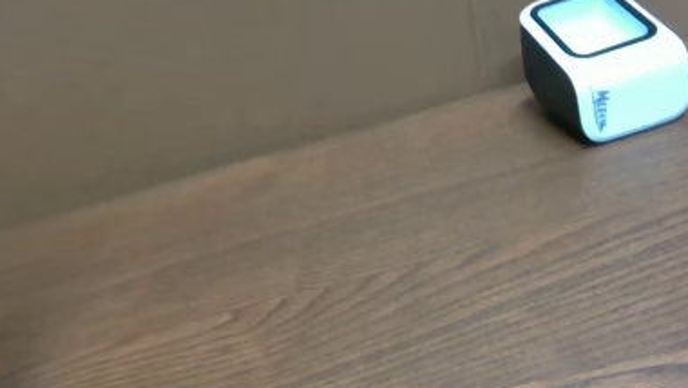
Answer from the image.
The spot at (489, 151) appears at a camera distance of 513 millimetres.
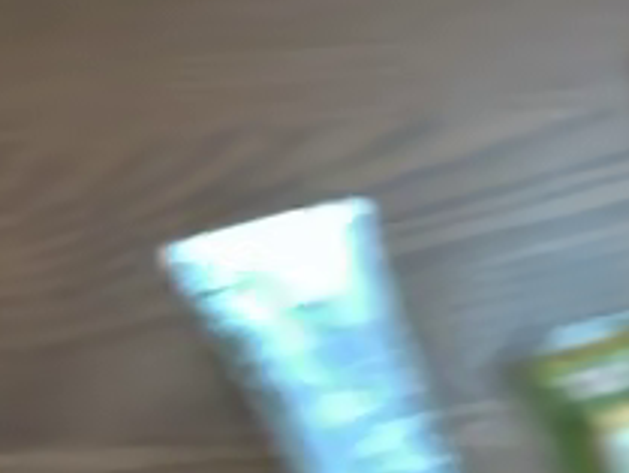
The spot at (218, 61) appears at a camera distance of 428 millimetres.
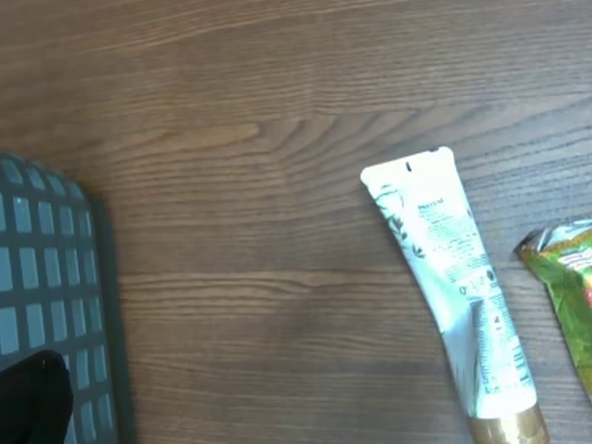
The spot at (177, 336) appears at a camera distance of 443 millimetres.
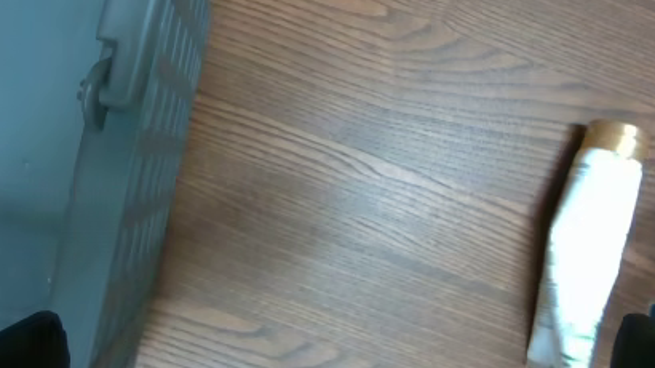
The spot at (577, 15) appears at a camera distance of 442 millimetres.
